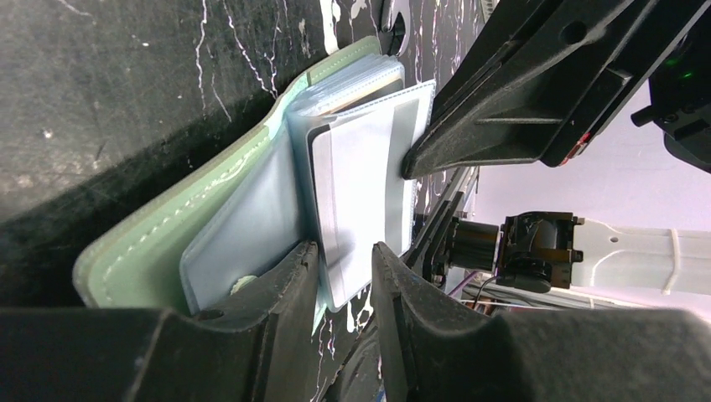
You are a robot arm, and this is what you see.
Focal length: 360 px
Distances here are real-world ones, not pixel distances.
- distance from point x=272, y=386 to point x=365, y=77?
- 4.2 in
- Kindly provide the distance between point x=39, y=79 and point x=643, y=360.
- 3.7 in
- Is the separation between point x=474, y=340 and the camera under 0.65 in?
- no
- What's the camera depth reading for point x=643, y=360?
- 1.2 in
